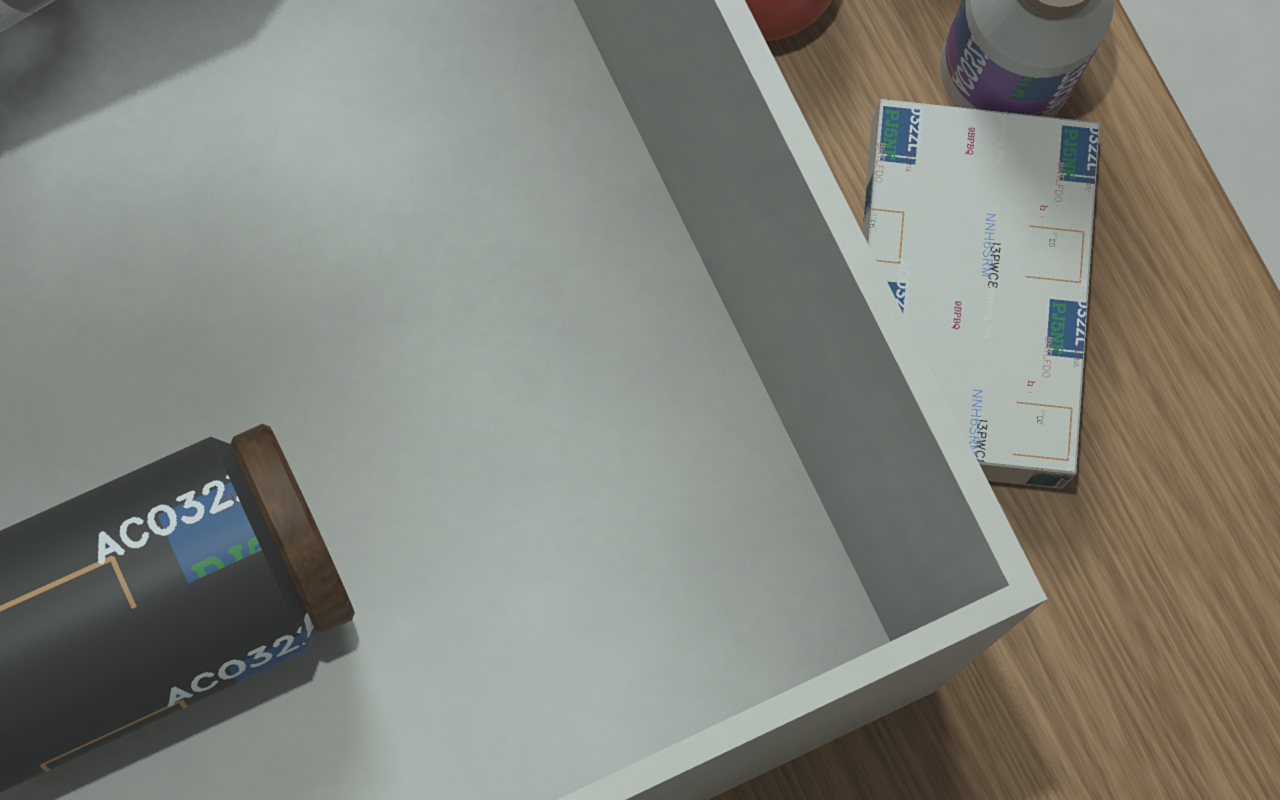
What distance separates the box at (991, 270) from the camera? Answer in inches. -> 42.2 inches
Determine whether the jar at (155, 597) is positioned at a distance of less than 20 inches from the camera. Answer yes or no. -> no
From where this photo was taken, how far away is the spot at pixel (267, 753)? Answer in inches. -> 41.3 inches
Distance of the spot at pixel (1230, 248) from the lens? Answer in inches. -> 43.6 inches
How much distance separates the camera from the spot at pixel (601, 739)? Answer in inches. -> 41.5 inches
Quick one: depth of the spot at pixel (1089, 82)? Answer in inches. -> 44.1 inches
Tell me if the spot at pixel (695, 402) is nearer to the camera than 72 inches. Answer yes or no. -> yes
